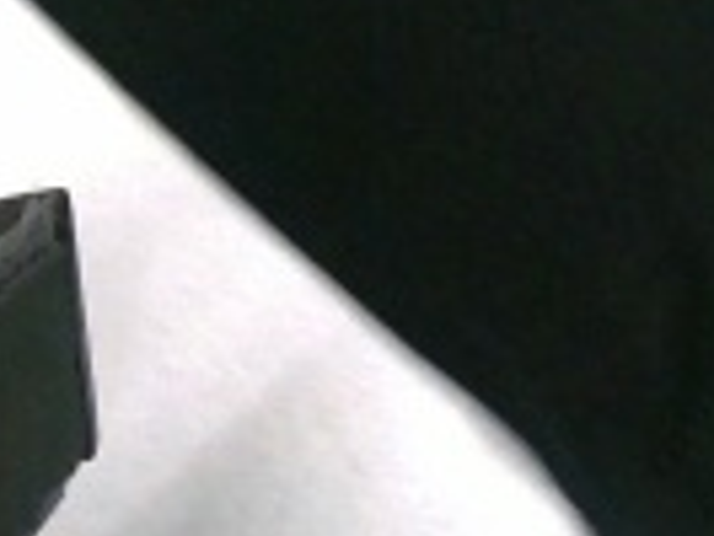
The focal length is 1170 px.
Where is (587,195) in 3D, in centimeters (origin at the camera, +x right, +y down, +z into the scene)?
(2.7, -0.8, 13.3)

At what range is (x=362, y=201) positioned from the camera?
0.134 meters

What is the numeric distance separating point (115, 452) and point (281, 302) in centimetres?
2.2

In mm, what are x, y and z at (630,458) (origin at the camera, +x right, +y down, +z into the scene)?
(29, 20, 122)

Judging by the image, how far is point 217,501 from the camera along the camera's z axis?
12.0cm

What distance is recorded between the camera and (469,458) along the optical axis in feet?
0.403

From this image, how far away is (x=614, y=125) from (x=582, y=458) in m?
0.041

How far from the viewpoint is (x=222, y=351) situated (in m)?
0.127

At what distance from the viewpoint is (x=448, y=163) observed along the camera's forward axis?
13.5cm

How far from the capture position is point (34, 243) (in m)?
0.084

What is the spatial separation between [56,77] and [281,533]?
59mm

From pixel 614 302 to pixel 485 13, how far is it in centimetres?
4.1

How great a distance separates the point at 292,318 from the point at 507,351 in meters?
0.023

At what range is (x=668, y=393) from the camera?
12.3 centimetres

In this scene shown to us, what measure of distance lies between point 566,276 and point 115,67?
0.057 m

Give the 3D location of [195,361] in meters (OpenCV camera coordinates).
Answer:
(-0.016, 0.009, 0.126)

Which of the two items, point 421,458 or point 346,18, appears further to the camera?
point 346,18

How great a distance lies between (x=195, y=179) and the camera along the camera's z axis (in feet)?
0.442

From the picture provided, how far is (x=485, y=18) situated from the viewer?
14.3 centimetres
